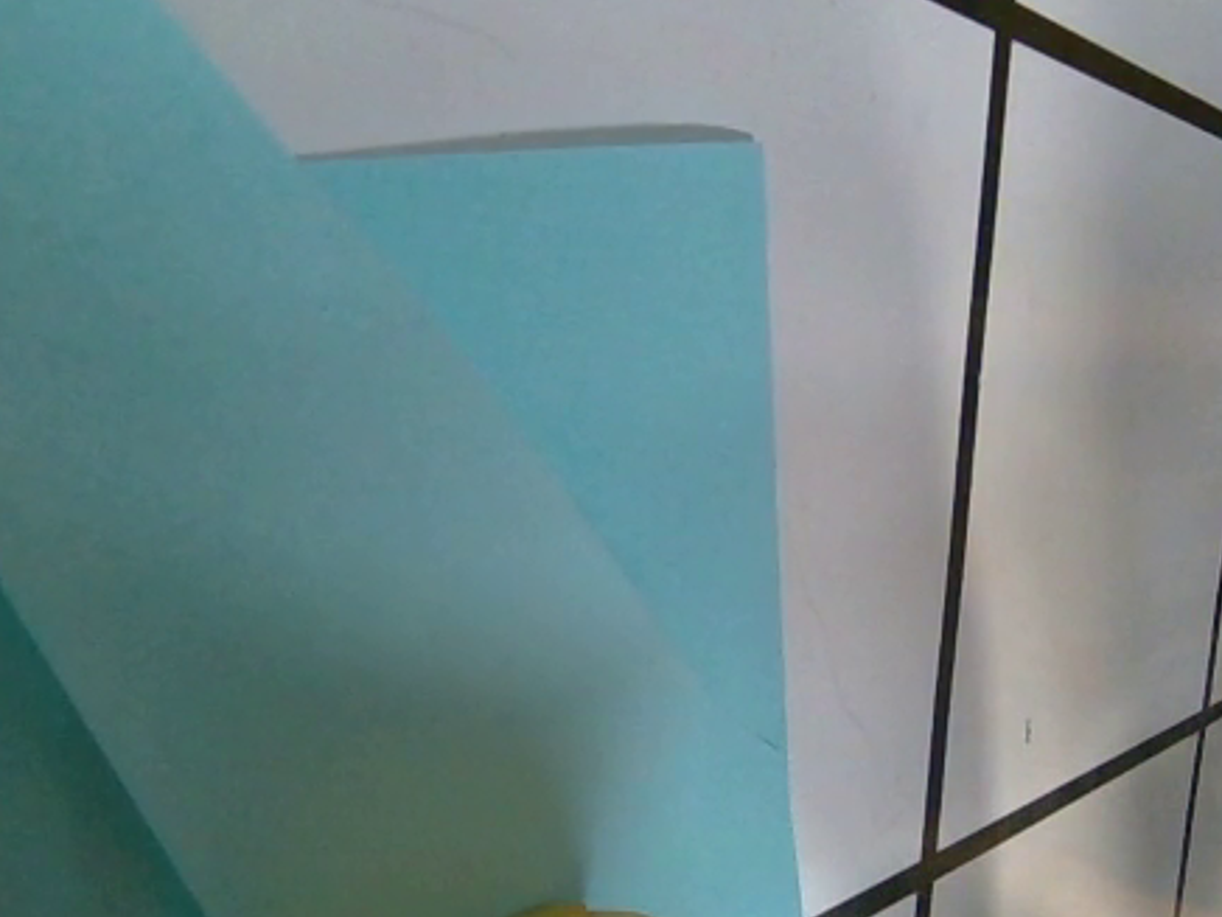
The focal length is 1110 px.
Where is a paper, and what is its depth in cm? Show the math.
Position in the image: (379, 685)
Edge pixels: (60, 677), (459, 350)
Size in pixels = √((459 - 60)² + (677 - 350)²) = 516 px
Actual size ≈ 3.3 cm
Distance from the camera = focal length · actual size / size in pixels = 1110 · 3.3 / 516 = 7.1 cm
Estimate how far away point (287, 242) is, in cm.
6.8
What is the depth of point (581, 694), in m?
0.088
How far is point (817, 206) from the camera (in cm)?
10.3
